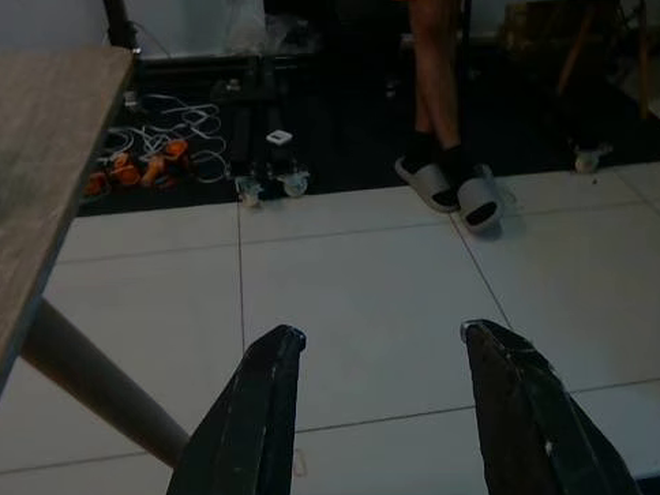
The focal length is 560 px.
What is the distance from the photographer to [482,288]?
121.8 cm

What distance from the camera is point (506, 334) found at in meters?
0.098

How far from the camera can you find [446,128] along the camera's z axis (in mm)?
1353

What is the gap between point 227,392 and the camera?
84 mm

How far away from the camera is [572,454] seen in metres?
0.069

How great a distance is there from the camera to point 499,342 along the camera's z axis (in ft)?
0.309

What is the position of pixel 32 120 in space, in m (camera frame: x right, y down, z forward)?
(-0.209, -0.089, 0.407)

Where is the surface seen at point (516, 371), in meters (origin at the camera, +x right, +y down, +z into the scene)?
(0.028, 0.019, 0.085)

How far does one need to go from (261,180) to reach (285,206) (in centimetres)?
9.1

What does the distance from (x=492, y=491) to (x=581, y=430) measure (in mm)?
22

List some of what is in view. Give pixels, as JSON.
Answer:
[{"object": "wooden table", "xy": [0, 191]}]

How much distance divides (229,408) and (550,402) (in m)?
0.045

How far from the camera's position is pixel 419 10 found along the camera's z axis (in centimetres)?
129.9

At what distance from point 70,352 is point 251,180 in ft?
3.337

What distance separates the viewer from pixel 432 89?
1323 mm
